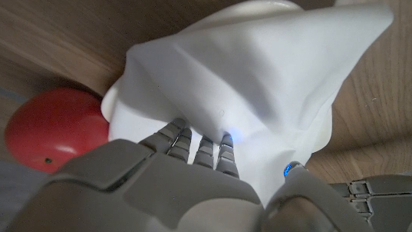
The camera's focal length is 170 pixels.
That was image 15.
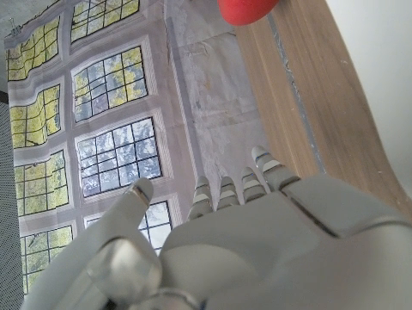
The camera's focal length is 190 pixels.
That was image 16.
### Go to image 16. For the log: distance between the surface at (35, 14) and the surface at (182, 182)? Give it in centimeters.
96.3

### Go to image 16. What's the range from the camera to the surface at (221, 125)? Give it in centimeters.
52.3

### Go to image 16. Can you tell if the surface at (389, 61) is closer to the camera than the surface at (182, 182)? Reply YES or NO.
YES

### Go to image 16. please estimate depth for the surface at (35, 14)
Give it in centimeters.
81.0

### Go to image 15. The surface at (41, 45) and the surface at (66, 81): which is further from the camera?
surface at (66, 81)

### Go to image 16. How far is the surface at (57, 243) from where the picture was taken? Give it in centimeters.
58.5

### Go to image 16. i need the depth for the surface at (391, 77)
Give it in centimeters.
10.1

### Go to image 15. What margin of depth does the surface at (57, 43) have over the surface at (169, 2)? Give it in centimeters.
2.7

